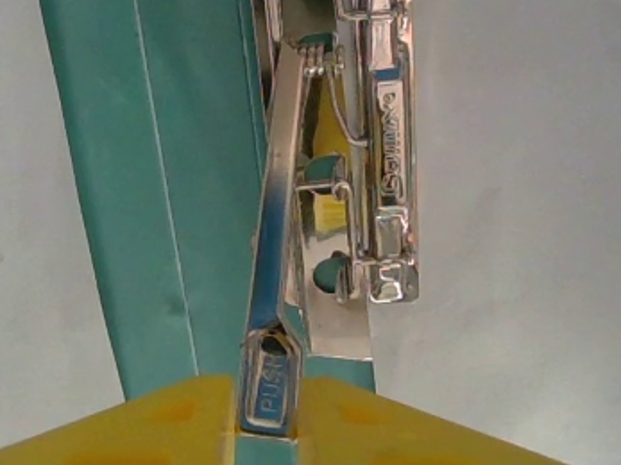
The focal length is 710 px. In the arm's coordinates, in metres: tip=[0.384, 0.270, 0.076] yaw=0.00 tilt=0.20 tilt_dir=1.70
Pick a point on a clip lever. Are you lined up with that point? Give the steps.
Clip lever: pixel (278, 247)
Going straight down, the gripper lands at: (268, 408)
Error right in the picture ≈ 0.001 m
Error up in the picture ≈ 0.017 m
Picture right, in the arm's axes = (cos(yaw), sin(yaw)) = (cos(0.00), sin(0.00)) = (1.000, 0.000)
Picture up, in the arm's axes = (-sin(yaw), cos(yaw)) = (0.000, 1.000)
Move = error right * picture right + error up * picture up = 0.001 * (1.000, 0.000) + 0.017 * (0.000, 1.000) = (0.001, 0.017) m
Goal = tip + move = (0.384, 0.270) + (0.001, 0.017) = (0.385, 0.287) m
Distance to move = sqrt(0.001^2 + 0.017^2) = 0.017 m
Lined up (within 0.02 m)? 0.017 < 0.02, so yes
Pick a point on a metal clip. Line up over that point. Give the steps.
Metal clip: pixel (378, 131)
Going straight down, the gripper lands at: (268, 408)
Error right in the picture ≈ 0.020 m
Error up in the picture ≈ 0.027 m
Picture right, in the arm's axes = (cos(yaw), sin(yaw)) = (cos(0.00), sin(0.00)) = (1.000, 0.000)
Picture up, in the arm's axes = (-sin(yaw), cos(yaw)) = (0.000, 1.000)
Move = error right * picture right + error up * picture up = 0.020 * (1.000, 0.000) + 0.027 * (0.000, 1.000) = (0.020, 0.027) m
Goal = tip + move = (0.384, 0.270) + (0.020, 0.027) = (0.404, 0.297) m
Distance to move = sqrt(0.020^2 + 0.027^2) = 0.034 m
Already lined up (within 0.02 m)? 0.034 >= 0.02, so no
